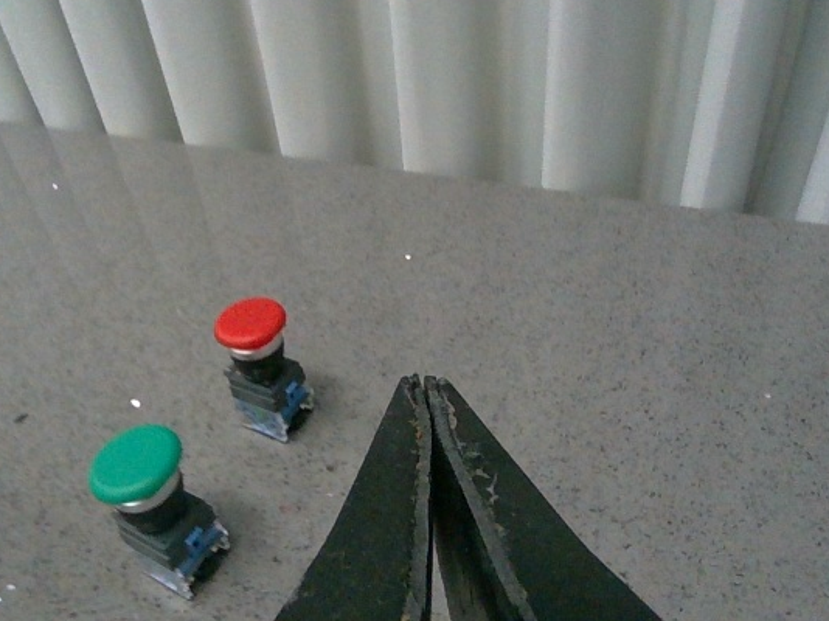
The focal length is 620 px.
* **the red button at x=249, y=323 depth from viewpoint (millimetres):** 313
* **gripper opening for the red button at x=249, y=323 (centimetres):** 3.5
